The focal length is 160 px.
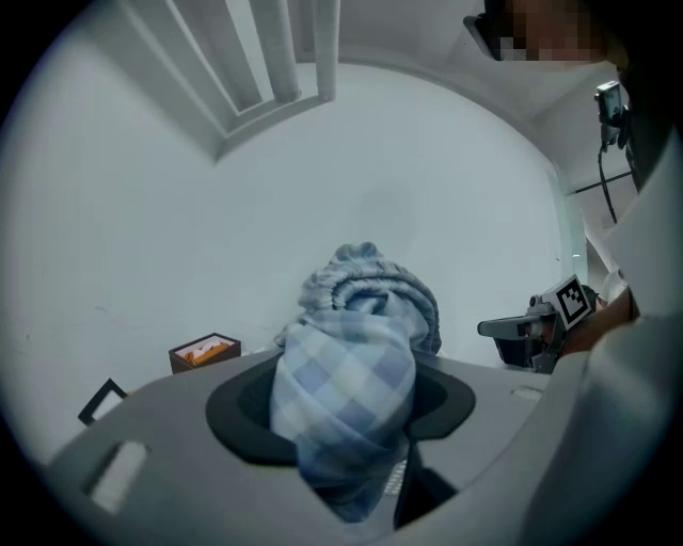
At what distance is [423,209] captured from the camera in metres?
0.609

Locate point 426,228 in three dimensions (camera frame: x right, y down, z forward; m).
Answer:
(0.350, -0.178, 0.607)

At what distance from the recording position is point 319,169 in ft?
1.967

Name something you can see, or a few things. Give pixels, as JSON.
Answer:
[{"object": "cloth", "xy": [346, 383]}]

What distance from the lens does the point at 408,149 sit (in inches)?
24.13

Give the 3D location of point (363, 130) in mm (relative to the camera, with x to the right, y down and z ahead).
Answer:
(104, -665, 609)

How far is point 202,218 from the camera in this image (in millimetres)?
572

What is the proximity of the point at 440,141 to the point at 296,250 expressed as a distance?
2.972 ft

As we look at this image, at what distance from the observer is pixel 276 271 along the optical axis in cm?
58.5

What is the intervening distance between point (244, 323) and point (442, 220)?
3.043ft

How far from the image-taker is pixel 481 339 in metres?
0.607

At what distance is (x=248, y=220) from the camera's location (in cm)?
58.4

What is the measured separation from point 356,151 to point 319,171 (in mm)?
191

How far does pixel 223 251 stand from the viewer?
1.888 feet

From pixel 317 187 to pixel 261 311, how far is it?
54.0 cm
